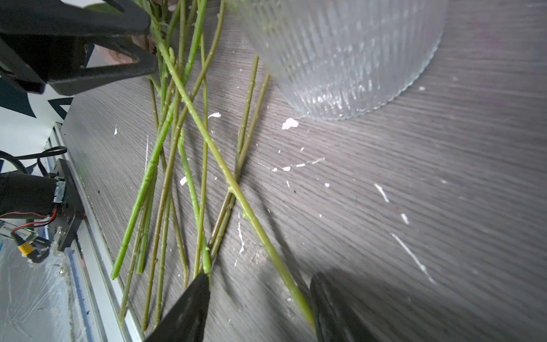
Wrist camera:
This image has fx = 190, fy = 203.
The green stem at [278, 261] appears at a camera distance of 4 inches.
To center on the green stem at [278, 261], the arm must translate right.
